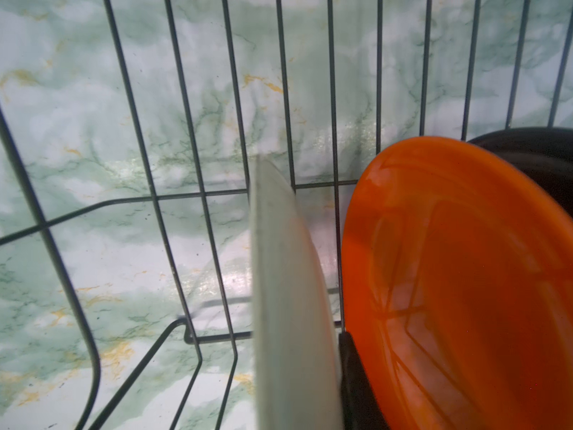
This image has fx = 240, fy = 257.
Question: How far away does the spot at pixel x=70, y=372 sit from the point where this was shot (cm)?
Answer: It's roughly 21.5cm from the lens.

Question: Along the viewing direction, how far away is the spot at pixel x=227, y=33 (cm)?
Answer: I'd say 14.4cm.

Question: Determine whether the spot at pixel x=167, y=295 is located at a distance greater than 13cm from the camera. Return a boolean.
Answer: True

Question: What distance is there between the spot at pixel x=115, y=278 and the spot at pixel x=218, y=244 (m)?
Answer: Just about 0.078m.

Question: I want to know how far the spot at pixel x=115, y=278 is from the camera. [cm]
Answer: Roughly 19.1cm.

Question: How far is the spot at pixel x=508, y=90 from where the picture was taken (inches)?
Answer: 5.8in from the camera.

